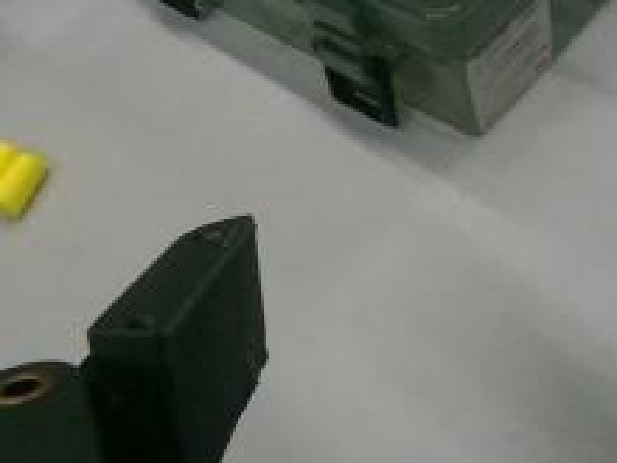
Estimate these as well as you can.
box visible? Yes
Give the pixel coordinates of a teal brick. This image doesn't seem to have a teal brick in it.
